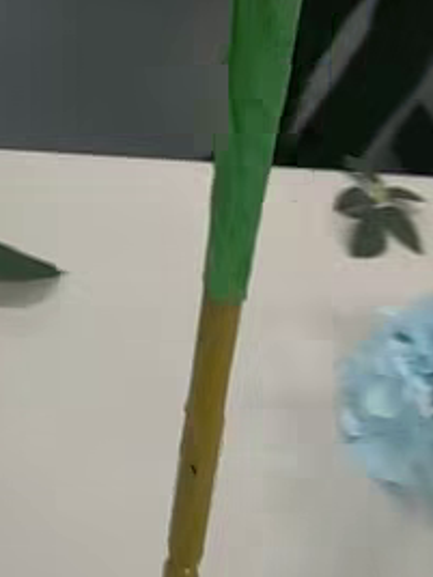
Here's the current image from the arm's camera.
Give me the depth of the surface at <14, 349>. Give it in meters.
Roughly 0.488 m from the viewpoint.
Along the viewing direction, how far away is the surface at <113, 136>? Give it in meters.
About 2.006 m from the camera.
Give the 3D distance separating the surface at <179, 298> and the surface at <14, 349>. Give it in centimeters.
It's about 14.2 cm.
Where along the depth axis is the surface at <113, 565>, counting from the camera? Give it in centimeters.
Roughly 42.8 cm from the viewpoint.
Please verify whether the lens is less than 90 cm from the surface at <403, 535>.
Yep.
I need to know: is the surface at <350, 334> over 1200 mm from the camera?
Nope.
